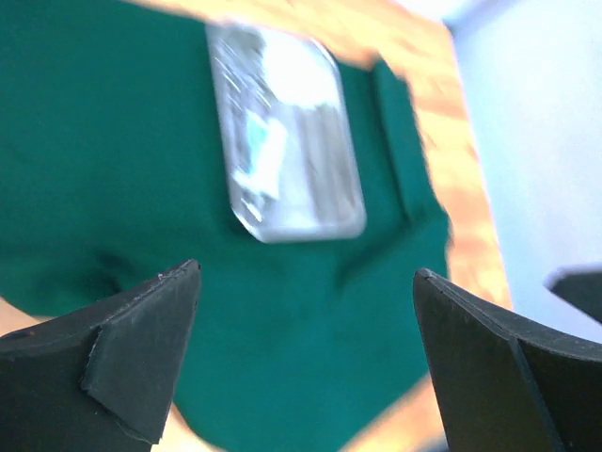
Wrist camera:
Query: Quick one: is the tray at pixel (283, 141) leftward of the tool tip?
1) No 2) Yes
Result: 2)
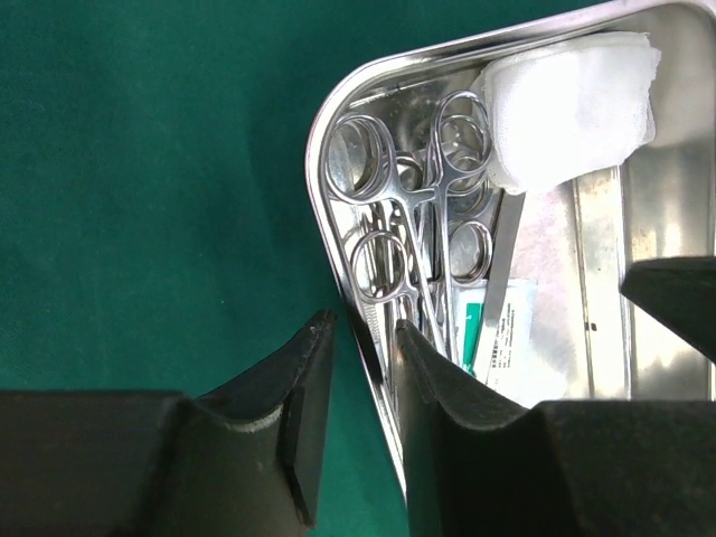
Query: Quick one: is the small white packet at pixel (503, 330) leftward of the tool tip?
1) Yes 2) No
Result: 2)
